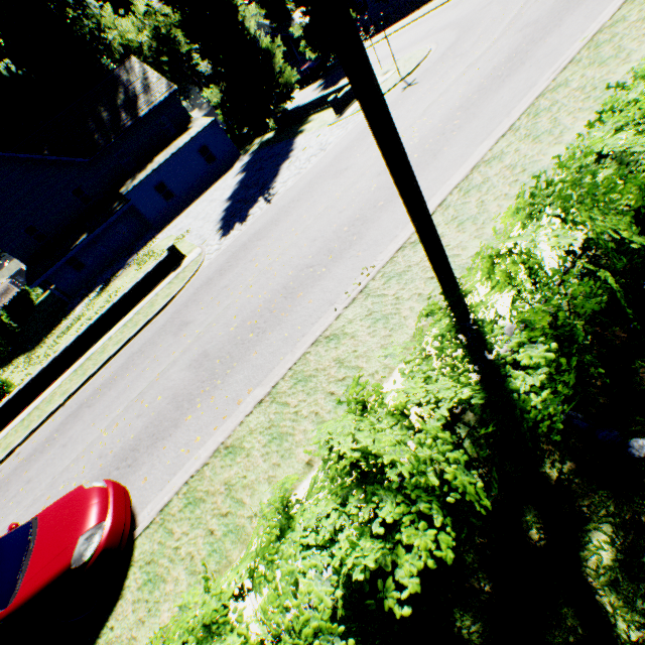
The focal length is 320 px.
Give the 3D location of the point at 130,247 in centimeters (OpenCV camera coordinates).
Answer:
(-1797, -703, 3019)

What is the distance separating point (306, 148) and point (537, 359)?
18.3 m

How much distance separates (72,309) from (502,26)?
103 ft

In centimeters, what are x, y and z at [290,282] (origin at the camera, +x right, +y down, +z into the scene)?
(-85, -107, 865)

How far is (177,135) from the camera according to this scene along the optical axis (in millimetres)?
29906

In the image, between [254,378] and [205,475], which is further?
[254,378]

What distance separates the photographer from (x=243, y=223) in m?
14.7

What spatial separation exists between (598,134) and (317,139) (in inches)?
648

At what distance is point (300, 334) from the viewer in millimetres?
6934

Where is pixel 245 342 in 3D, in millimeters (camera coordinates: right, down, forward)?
(-1898, 484, 7941)

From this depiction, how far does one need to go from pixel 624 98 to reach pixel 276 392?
20.0 ft

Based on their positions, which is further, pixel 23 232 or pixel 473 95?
pixel 23 232

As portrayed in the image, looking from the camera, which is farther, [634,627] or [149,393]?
[149,393]

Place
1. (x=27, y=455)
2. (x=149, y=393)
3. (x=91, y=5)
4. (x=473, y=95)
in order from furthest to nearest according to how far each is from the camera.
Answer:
(x=91, y=5)
(x=27, y=455)
(x=473, y=95)
(x=149, y=393)

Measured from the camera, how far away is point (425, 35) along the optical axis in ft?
65.4

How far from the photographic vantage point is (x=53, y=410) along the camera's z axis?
12.0 m

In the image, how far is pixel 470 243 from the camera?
5.75 meters

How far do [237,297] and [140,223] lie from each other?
2803cm

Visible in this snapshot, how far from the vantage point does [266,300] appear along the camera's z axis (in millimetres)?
8727

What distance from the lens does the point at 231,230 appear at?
49.2ft

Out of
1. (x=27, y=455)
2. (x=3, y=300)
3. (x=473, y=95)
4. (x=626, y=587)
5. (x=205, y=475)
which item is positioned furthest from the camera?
(x=3, y=300)

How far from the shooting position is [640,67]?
393 centimetres

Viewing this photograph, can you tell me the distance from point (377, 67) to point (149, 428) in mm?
25710
